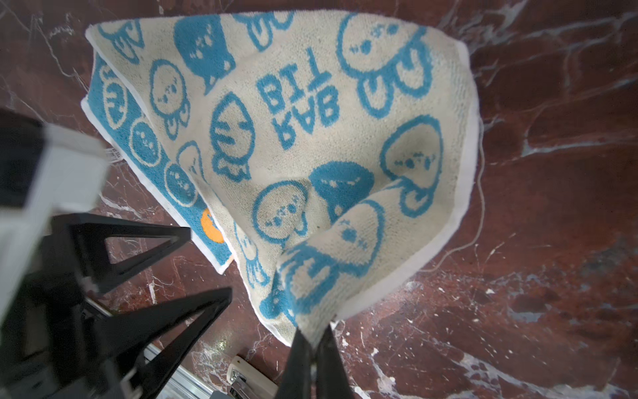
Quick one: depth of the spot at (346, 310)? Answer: Approximately 9 cm
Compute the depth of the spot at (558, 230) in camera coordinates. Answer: Approximately 13 cm
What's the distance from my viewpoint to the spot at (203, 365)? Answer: Approximately 33 cm
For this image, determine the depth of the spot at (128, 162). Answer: Approximately 26 cm
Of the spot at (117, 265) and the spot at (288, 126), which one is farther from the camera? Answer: The spot at (117, 265)
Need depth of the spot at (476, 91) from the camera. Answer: Approximately 12 cm
